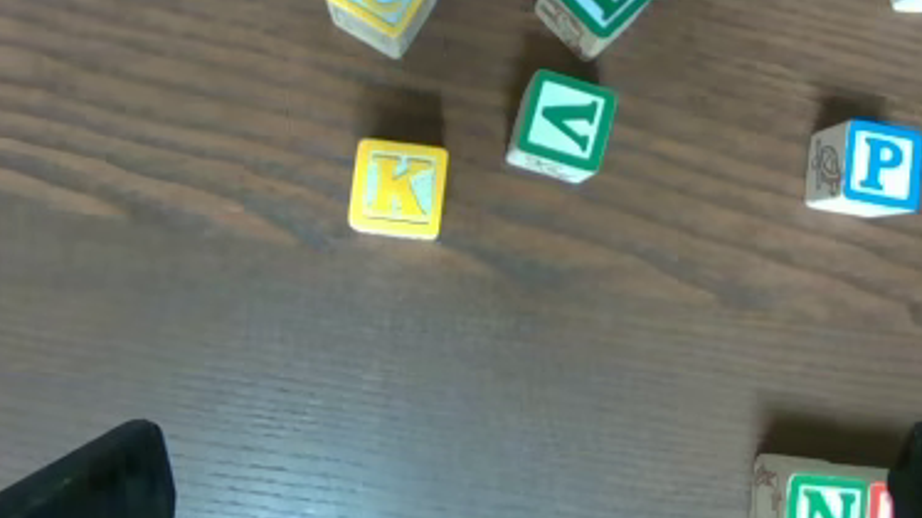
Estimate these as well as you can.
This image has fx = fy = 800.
Side to side, the width of the yellow-topped cube near x=403, y=171 is about three centimetres.
